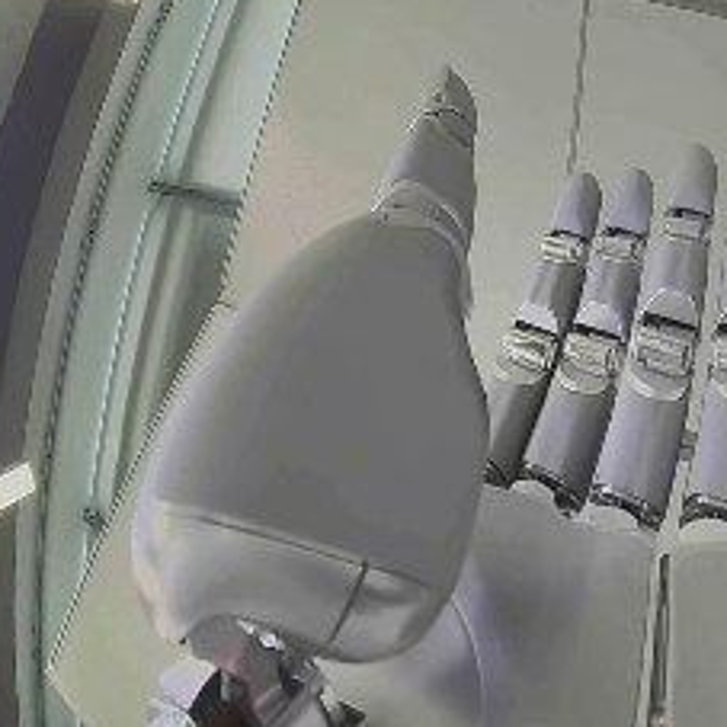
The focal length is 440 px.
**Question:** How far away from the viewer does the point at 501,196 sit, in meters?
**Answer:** ~0.959 meters

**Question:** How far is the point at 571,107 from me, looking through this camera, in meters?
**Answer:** ~0.872 meters

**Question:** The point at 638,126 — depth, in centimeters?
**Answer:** ~79.9 centimeters

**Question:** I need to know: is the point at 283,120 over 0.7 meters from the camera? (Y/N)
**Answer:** Y

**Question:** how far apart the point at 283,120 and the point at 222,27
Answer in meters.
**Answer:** ~0.847 meters

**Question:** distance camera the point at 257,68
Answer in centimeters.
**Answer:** ~151.2 centimeters

